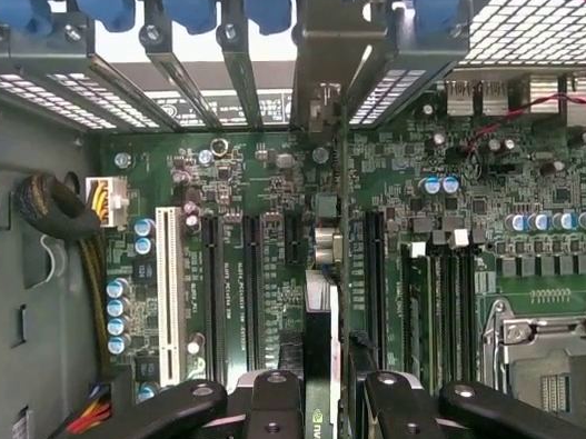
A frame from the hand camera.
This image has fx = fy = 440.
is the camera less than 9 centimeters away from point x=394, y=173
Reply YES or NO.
NO
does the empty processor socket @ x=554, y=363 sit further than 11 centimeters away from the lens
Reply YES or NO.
YES
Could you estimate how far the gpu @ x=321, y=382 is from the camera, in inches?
In this image, the depth of the gpu @ x=321, y=382 is roughly 5.2 inches.
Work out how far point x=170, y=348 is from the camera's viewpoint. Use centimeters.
From the viewpoint of this photo, point x=170, y=348 is 21.3 centimeters away.
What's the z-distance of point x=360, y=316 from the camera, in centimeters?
Point x=360, y=316 has a depth from the camera of 22.7 centimeters.
